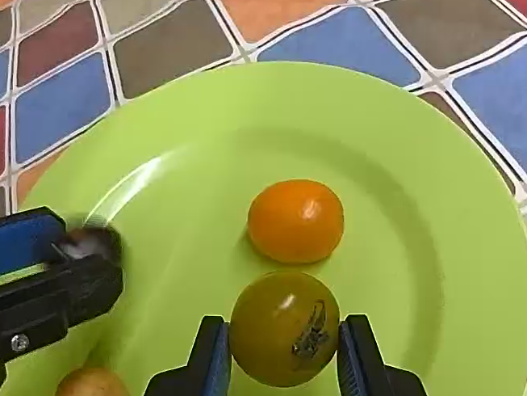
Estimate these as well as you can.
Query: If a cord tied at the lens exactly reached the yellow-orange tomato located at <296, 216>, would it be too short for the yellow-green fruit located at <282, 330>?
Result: no
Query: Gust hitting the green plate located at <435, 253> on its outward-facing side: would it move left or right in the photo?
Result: left
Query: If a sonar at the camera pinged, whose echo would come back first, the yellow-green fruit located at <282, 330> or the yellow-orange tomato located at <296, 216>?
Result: the yellow-green fruit
